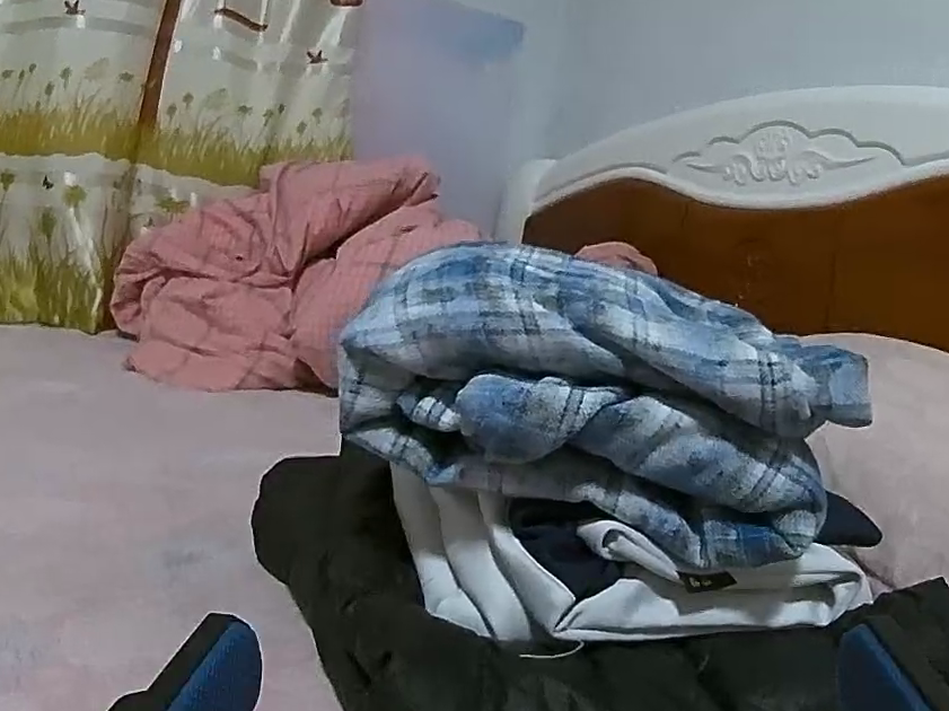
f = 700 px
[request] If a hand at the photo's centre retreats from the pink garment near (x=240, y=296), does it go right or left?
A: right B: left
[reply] A
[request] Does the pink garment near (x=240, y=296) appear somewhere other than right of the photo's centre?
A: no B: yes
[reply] B
